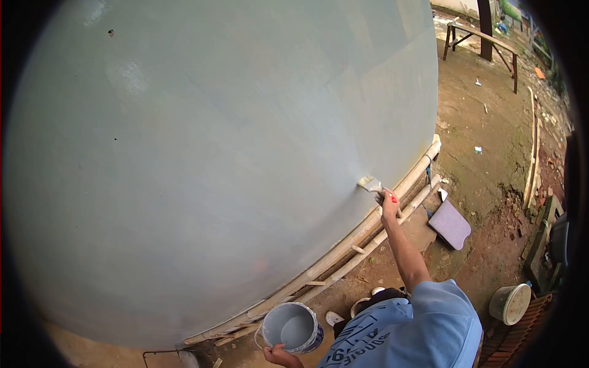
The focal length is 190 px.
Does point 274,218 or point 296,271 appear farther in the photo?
point 296,271

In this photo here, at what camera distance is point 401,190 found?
1.07 meters

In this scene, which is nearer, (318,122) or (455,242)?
(318,122)

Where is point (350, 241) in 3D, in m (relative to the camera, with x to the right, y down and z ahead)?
(0.350, 0.382, 1.068)

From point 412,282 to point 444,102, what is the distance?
7.685ft

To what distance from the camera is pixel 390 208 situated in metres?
0.60

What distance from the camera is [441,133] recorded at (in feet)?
5.00

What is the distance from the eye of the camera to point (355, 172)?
0.72 meters

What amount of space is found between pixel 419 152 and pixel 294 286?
47.25 inches

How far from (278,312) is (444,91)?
278.0cm

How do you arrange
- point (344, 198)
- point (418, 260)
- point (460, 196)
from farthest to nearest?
point (460, 196), point (344, 198), point (418, 260)

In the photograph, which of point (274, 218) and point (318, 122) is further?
point (274, 218)

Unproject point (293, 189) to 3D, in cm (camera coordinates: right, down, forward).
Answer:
(0.1, 3.2, 57.9)

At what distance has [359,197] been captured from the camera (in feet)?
2.88

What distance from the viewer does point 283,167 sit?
19.55 inches

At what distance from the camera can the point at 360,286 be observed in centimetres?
129.9

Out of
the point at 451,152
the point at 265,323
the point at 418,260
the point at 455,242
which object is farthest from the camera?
the point at 451,152

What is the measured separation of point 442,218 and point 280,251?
1296mm

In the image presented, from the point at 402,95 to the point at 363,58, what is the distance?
290mm

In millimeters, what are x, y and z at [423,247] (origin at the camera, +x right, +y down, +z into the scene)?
(1014, 529, 1139)

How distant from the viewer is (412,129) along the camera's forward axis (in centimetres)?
79.3

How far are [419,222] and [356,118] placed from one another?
3.944 ft

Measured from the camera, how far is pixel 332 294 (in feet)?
4.43
